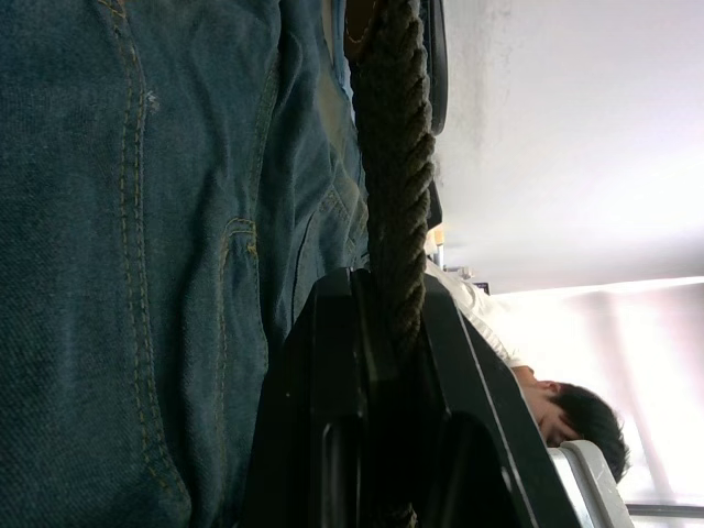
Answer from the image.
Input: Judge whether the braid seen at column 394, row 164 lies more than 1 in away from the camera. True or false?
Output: true
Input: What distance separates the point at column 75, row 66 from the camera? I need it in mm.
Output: 131 mm
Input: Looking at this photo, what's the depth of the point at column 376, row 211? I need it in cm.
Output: 7.1 cm
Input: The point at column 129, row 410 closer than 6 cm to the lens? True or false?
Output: false
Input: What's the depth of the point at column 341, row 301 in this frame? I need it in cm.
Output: 7.3 cm
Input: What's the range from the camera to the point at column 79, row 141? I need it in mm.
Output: 130 mm
